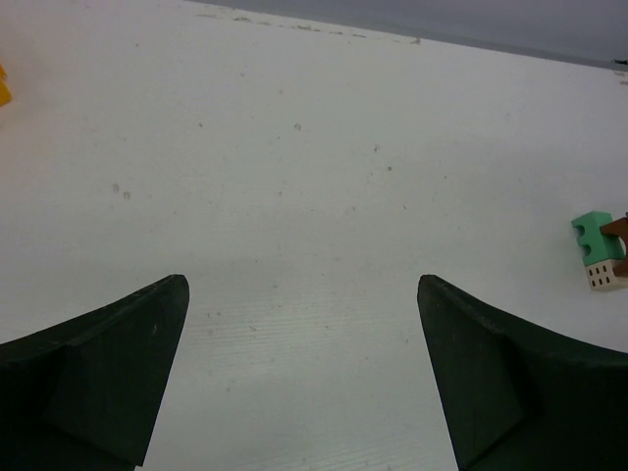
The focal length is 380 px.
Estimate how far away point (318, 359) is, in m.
0.324
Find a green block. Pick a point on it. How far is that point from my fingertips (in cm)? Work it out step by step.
Where the fingertips would meet: pixel (299, 301), depth ≈ 14.8 cm
Green block: pixel (601, 247), depth ≈ 44.3 cm
Ahead = object depth − fingertip depth = 44.3 − 14.8 = 29.5 cm
Right of the fingertips ≈ 33.7 cm
Down from the fingertips ≈ -1.4 cm
Total distance = √(ahead² + right² + down²) = √(29.5² + 33.7² + (-1.4)²) = 44.8 cm
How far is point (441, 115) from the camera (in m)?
0.479
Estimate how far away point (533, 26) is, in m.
0.586
